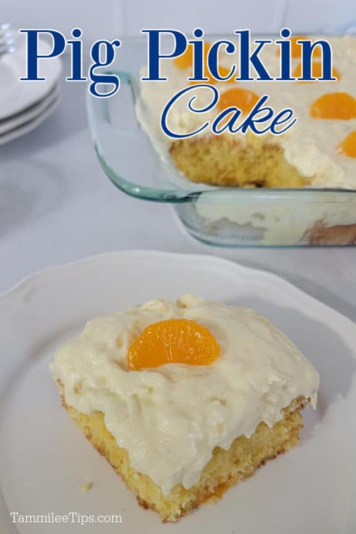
Guess how far the slice of cake seen at (185, 397) is from the lens. Use inches. Roughly is fine. Don't use digits.
Answer:
Twelve inches.
i need the depth for the mandarin orange segment seen at (173, 345)
Use inches. Roughly is fine. Don't use digits.
Answer:
Thirteen inches.
Between the surface at (237, 426) and the surface at (203, 280), what's closest to the camera?
Answer:
The surface at (237, 426).
How far from the camera would you say the surface at (12, 412) is (inches)? Roughly is fine. Don't use digits.
Answer:
Fourteen inches.
From where this photo was taken, how far away is the surface at (46, 389) (inches)? Roughly is fine. Don't use digits.
Answer:
Fourteen inches.
Give me the direct distance from the mandarin orange segment seen at (173, 345) to the slice of cake seen at (185, 397). Use inches. Roughly is fine. Don't use digits.
Answer:
One inch.
